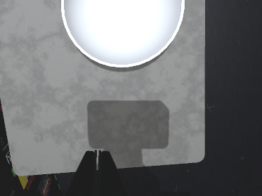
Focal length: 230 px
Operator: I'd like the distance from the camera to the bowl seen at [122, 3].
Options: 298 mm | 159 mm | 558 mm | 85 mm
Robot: 298 mm
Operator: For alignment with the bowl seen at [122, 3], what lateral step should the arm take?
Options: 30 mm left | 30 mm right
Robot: 30 mm right
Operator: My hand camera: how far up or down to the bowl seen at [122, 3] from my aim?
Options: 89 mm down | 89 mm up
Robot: 89 mm up
